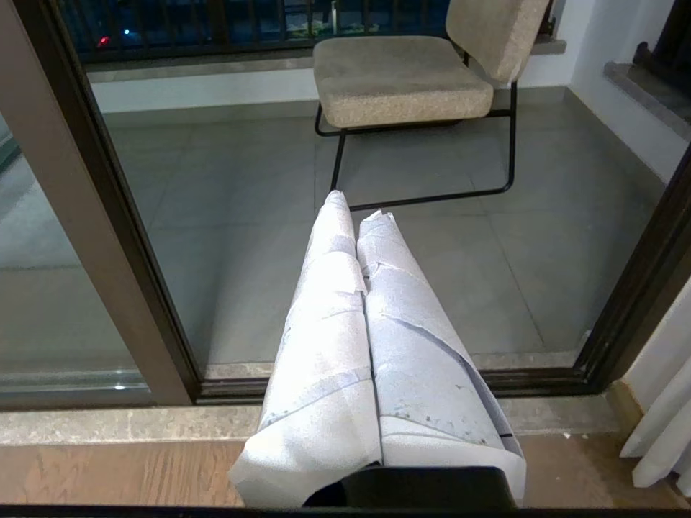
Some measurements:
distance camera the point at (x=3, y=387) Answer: about 104.9 cm
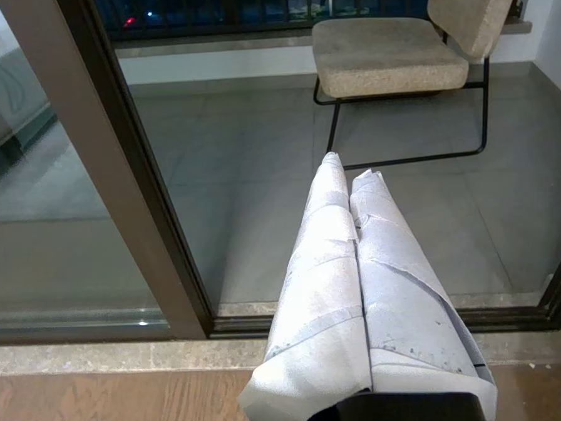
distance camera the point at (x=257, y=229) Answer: about 147.9 cm
